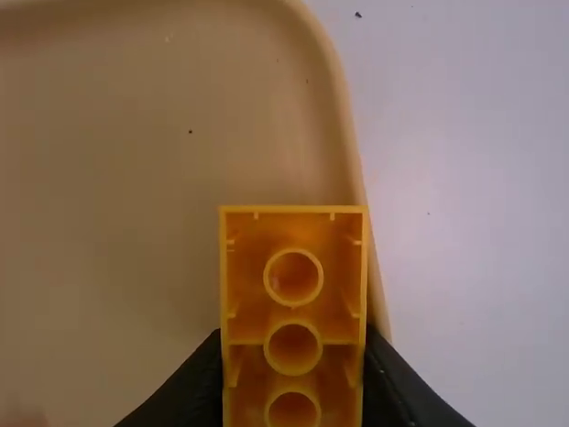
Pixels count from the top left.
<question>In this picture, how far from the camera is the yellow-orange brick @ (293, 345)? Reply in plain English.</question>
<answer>The photo places the yellow-orange brick @ (293, 345) at a depth of 8.4 cm.</answer>
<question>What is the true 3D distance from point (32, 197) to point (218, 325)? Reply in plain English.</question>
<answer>Measured in 3D, the distance from point (32, 197) to point (218, 325) is 6.3 cm.</answer>
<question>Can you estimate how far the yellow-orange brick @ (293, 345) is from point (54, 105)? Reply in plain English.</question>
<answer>Going straight from point (54, 105) to the yellow-orange brick @ (293, 345) covers 8.9 cm.</answer>
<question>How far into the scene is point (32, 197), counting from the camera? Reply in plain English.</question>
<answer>The distance from the camera to point (32, 197) is 9.9 cm.</answer>
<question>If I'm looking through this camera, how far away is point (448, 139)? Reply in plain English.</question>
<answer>Along the camera's viewing axis, point (448, 139) is 10.0 cm out.</answer>
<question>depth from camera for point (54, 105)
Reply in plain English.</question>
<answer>From the lens, point (54, 105) is about 9.7 cm away.</answer>
